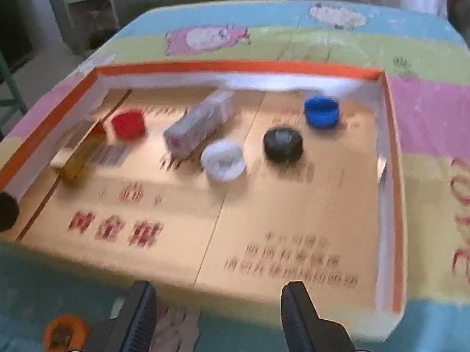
(1) In which direction, rightward or leftward from the camera, would a sideways sweep of the red cap seen at (128,124) bring it into contact with the black cap seen at (281,142)?
Solution: rightward
(2) To keep the red cap seen at (128,124) from colliding with the blue cap seen at (321,111), which sideways direction in the image should it not be moved, left or right?
Solution: right
